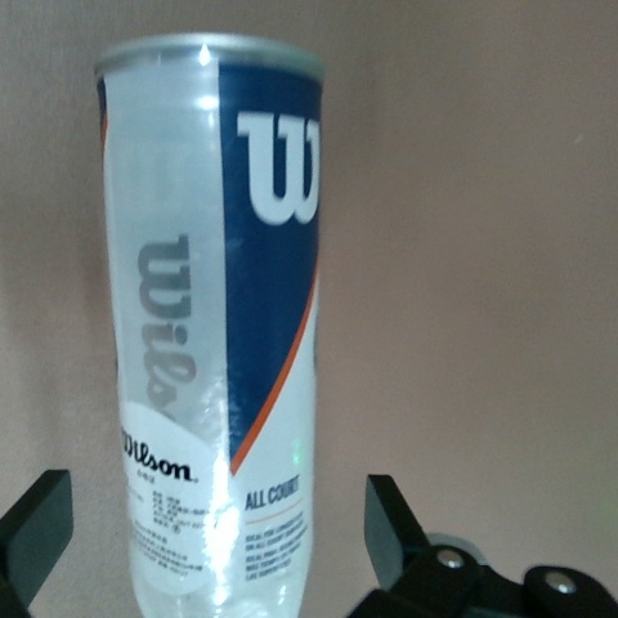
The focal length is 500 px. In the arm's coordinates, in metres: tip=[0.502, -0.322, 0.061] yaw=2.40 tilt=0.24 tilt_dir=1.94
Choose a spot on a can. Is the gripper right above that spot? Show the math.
Can: pixel (211, 116)
Spot straight below the gripper: (219, 503)
Gap right in the picture: about 0.000 m
Gap up in the picture: about 0.120 m
Picture right, in the arm's axes = (cos(yaw), sin(yaw)) = (cos(2.40), sin(2.40)) = (-0.737, 0.675)
Picture up, in the arm's axes = (-sin(yaw), cos(yaw)) = (-0.675, -0.737)
Move = gap right * picture right + gap up * picture up = 0.000 * (-0.737, 0.675) + 0.120 * (-0.675, -0.737) = (-0.081, -0.088) m
New position = tip + move = (0.502, -0.322) + (-0.081, -0.088) = (0.421, -0.410) m
Length of the move = sqrt((-0.081)^2 + (-0.088)^2) = 0.120 m
Lined up (within 0.02 m)? 0.120 >= 0.02, so no
